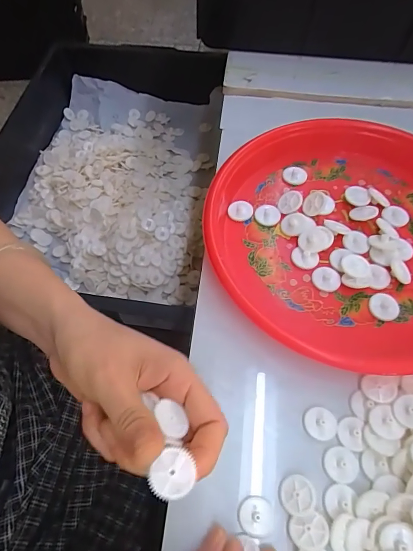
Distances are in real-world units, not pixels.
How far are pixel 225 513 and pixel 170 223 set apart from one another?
37.2cm

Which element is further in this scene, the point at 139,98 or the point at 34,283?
the point at 139,98

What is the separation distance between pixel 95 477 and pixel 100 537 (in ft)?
0.140

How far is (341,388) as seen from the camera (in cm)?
25.9

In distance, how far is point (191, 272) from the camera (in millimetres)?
516

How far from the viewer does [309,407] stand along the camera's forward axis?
255mm

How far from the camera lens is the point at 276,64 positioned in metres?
0.455

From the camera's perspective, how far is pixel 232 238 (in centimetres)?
32.3

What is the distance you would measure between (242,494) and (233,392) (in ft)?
0.207

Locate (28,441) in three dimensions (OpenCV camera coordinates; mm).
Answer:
(-135, 125, 268)

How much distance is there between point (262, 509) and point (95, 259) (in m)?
0.381

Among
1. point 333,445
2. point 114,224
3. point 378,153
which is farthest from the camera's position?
point 114,224

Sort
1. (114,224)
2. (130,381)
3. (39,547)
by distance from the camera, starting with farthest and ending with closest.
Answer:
(114,224)
(39,547)
(130,381)

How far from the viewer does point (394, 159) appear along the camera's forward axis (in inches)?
13.49

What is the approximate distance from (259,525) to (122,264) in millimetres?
353

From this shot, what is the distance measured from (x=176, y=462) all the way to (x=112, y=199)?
442 millimetres

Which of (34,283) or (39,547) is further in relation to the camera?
(39,547)

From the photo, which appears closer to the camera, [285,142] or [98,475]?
[98,475]

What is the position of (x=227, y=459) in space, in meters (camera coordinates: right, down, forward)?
(0.013, 0.121, 0.242)

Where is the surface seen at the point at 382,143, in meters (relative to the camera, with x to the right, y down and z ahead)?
(0.158, -0.120, 0.342)

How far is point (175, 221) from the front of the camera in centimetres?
53.0

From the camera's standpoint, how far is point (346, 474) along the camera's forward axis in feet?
0.778

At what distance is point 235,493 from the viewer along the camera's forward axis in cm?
23.0
